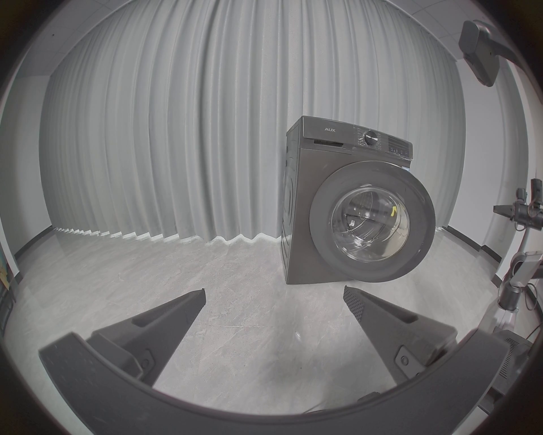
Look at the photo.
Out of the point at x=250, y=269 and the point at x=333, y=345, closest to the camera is the point at x=333, y=345.
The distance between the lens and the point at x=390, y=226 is 66.0 cm.
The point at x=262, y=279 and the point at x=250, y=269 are 11.8 cm apart.
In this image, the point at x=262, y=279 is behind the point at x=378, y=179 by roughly 30.1 cm.
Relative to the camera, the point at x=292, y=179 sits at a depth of 64.9 cm.
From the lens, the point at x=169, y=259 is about 93.3 cm away.
